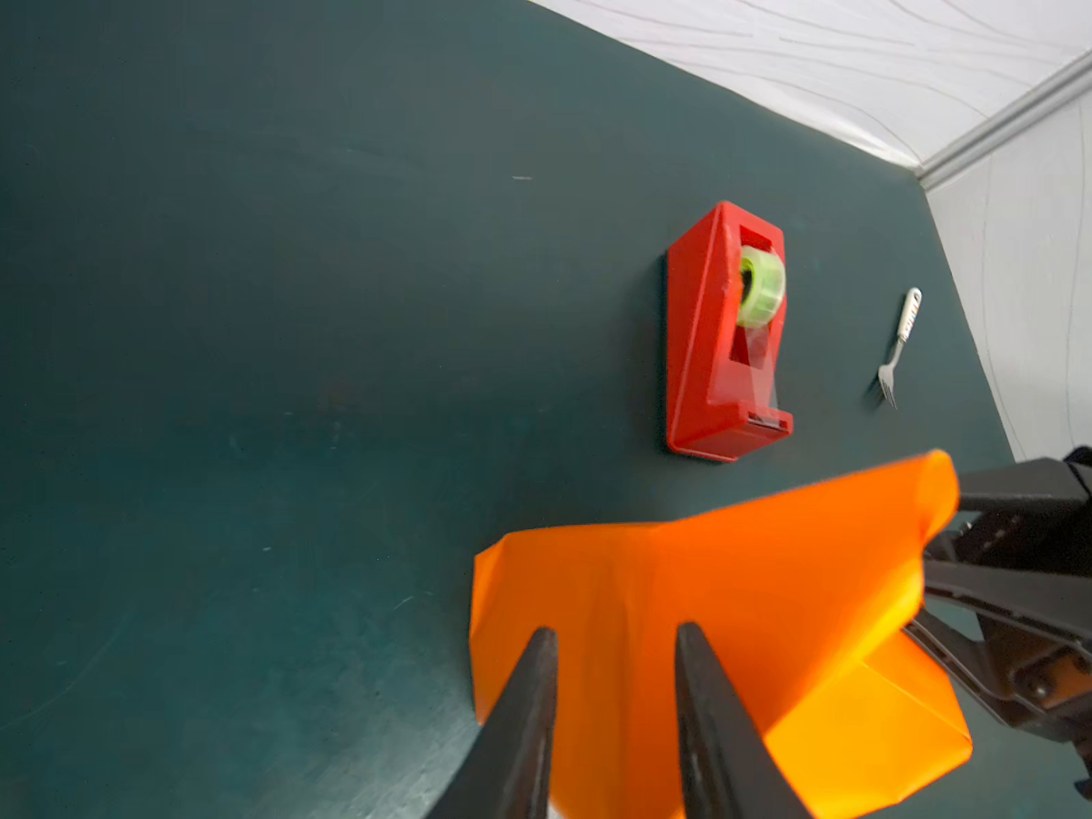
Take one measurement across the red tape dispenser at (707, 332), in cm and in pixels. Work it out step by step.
Real span ≈ 7.6 cm
Endpoints: (667, 332), (782, 332)
Apparent span = 782 - 667 = 115 px
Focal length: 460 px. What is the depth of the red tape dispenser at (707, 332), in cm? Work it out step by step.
Distance = focal length × real span / apparent span = 460 × 7.6 / 115 = 30.4 cm
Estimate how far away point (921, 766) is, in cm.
15.0
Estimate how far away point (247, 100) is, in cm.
23.7
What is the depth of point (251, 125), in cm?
23.5
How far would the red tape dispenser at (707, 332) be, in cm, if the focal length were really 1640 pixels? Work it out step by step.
Distance = focal length × real span / apparent span = 1640 × 7.6 / 115 = 108.4 cm
